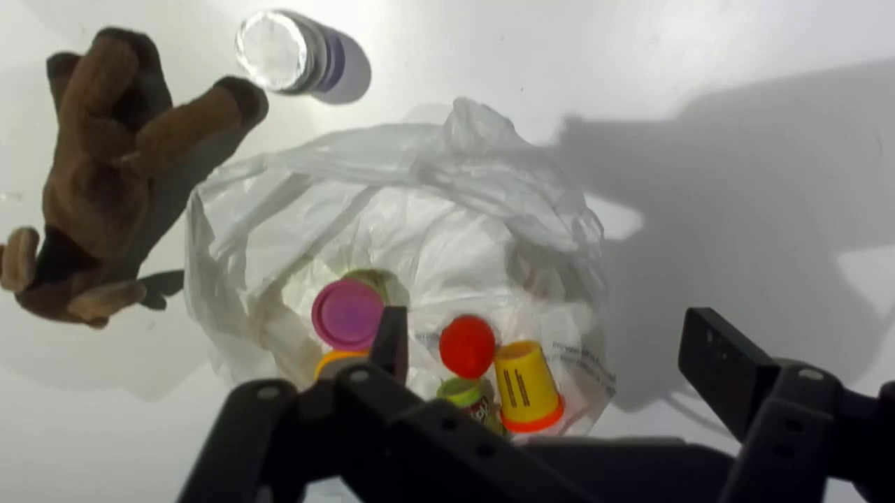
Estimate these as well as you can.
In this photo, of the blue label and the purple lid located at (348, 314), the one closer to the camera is the blue label.
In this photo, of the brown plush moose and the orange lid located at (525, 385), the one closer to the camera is the brown plush moose.
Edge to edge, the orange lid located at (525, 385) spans 4.3 centimetres.
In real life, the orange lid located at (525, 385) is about 6.9 centimetres long.
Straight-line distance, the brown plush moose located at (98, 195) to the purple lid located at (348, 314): 16.4 centimetres.
